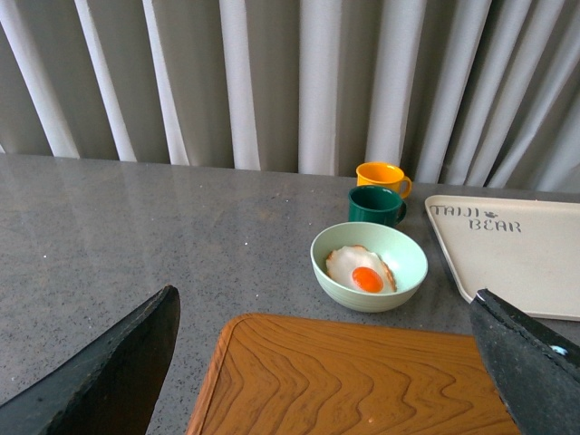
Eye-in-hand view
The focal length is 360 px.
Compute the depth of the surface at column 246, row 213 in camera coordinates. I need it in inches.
The surface at column 246, row 213 sits about 23in away.

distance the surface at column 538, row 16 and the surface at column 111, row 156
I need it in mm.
My estimate is 801mm.

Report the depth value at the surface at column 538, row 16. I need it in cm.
About 50cm.

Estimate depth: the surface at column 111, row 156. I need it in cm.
78cm from the camera.

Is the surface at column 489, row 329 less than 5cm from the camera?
Nope

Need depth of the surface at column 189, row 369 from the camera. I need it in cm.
34cm, roughly.

